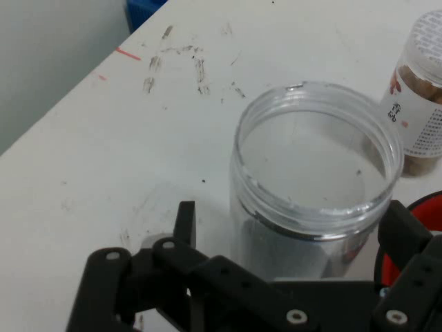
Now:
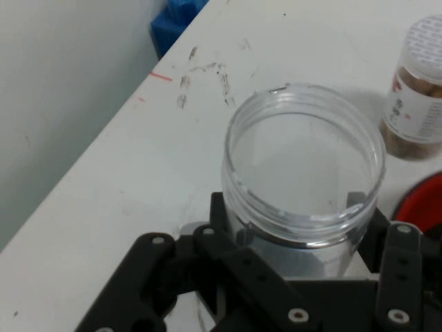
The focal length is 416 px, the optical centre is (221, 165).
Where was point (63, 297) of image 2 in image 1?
out of view
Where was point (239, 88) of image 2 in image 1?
[216, 77]
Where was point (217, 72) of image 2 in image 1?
[193, 57]
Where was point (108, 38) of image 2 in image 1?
[75, 8]
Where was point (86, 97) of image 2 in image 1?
[44, 71]
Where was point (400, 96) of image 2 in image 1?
[399, 99]
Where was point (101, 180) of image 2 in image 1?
[43, 166]
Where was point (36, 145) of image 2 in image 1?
out of view
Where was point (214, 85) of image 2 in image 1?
[188, 70]
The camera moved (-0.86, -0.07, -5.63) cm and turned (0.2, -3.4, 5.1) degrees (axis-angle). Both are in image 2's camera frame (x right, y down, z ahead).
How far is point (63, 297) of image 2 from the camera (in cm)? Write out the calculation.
In image 1: out of view, so can't triangulate
Depth by eye ≈ 37.1 cm
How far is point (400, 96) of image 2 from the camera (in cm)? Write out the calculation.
In image 1: (399, 99)
Lens distortion: small
Without the rotation = (399, 99) rotated by (-0.2, 3.4, -5.1) degrees = (422, 82)
Shift in x = 422 − 400 = 22 px
Pixels from centre = 422 − 221 = 201 px
Depth = (focal length × move right − pixels from centre × move ahead) / shift = (416 × (-0.86) − 201 × (-5.63)) / 22 = (-357.76 − (-1131.63)) / 22 = 773.87 / 22 = 35.2 cm
